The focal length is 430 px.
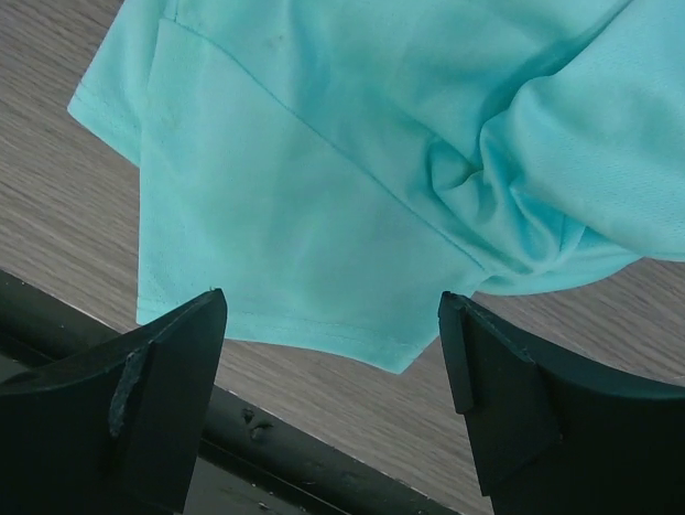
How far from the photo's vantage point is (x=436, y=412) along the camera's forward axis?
0.225 metres

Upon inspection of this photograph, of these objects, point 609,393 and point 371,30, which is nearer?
point 609,393

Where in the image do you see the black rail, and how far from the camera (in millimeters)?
[263, 431], 233 millimeters

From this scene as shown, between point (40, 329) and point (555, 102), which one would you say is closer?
point (555, 102)

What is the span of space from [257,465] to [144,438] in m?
0.170

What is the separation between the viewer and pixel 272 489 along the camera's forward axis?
0.238 metres

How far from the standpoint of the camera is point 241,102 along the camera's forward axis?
0.607ft

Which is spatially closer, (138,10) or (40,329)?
(138,10)

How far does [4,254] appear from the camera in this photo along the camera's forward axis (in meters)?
0.209

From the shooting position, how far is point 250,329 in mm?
212

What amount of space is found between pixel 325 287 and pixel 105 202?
0.112 meters

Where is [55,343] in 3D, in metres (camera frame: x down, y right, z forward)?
(0.045, -0.150, 0.223)

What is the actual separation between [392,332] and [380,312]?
1.1 centimetres

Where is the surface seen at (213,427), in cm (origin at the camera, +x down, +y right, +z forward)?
(9.3, -7.1, 23.5)

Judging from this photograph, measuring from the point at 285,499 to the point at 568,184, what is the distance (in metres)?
0.213

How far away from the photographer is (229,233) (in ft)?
0.662

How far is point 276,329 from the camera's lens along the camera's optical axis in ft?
0.693

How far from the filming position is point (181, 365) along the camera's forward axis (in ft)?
0.360
